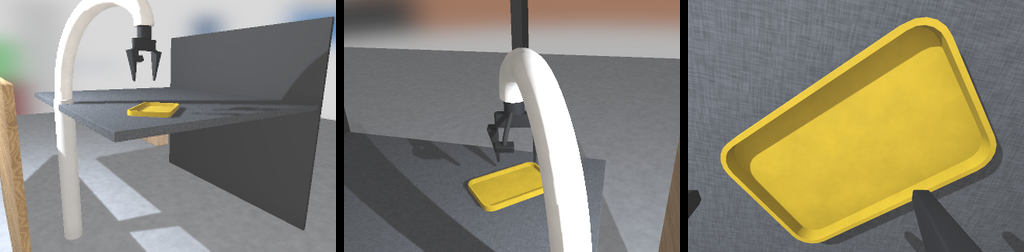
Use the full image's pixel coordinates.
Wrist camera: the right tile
From where the picture was taken, the spot at (x=864, y=105) is about 20 centimeters away.
From where the picture was taken, the tray seen at (x=865, y=136) is about 21 centimeters away.
From where the picture was taken, the spot at (x=846, y=146) is about 22 centimeters away.
